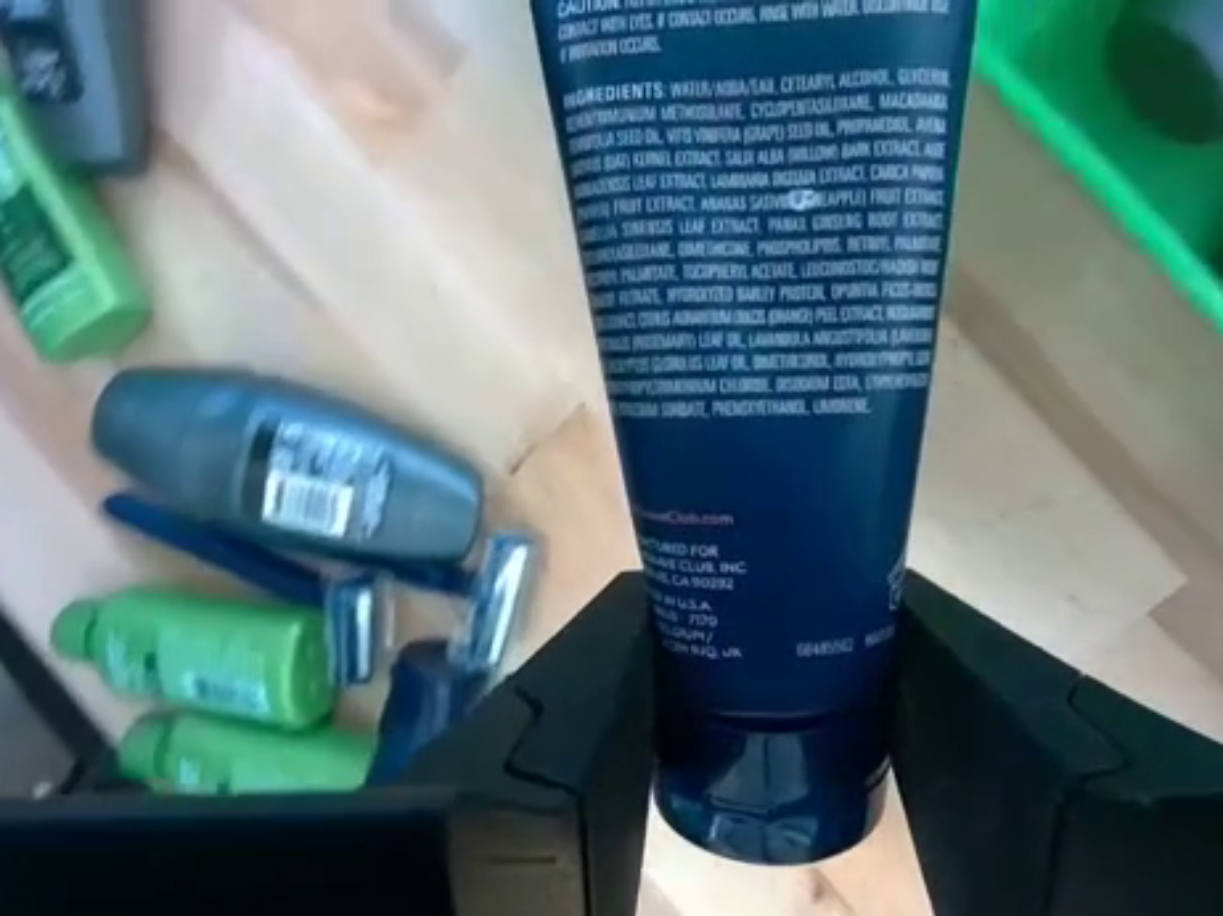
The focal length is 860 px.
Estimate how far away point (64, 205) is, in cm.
26.5
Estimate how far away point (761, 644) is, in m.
0.087
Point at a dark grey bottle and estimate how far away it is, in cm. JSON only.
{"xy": [255, 451], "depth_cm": 23.9}
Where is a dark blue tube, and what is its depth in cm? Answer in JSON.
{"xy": [761, 117], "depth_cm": 6.9}
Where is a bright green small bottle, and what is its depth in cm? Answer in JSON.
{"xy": [43, 226], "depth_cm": 26.3}
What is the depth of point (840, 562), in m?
0.084
